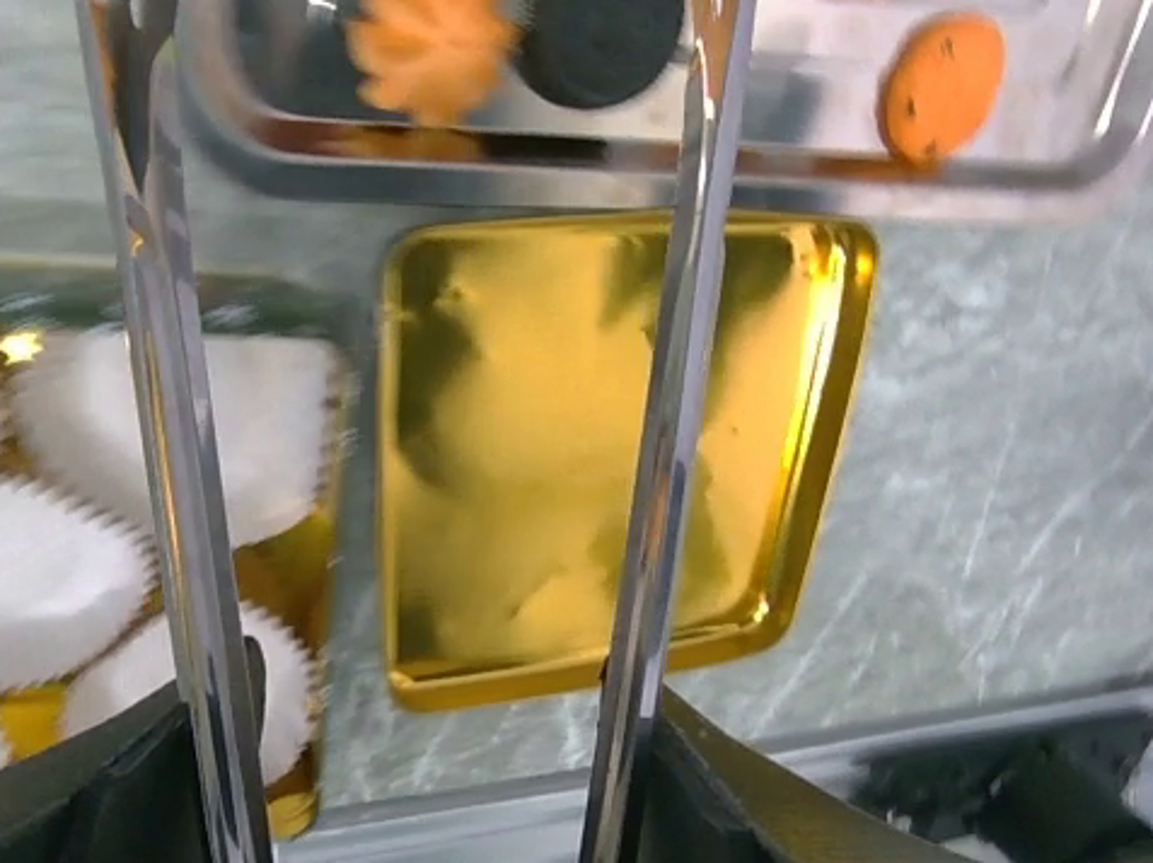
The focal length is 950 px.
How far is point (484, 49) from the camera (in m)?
0.25
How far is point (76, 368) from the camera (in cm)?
23.9
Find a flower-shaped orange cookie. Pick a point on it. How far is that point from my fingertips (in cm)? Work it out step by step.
Where the fingertips would meet: pixel (430, 672), depth ≈ 14.9 cm
Flower-shaped orange cookie: pixel (431, 44), depth ≈ 24.5 cm
Forward = object depth - fingertip depth = 24.5 - 14.9 = 9.6 cm
Right of the fingertips ≈ -0.4 cm
Down from the fingertips ≈ -15.2 cm
Distance = sqrt(forward^2 + right^2 + down^2) = sqrt(9.6^2 + (-0.4)^2 + (-15.2)^2) = 18.0 cm
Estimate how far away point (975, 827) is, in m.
0.52
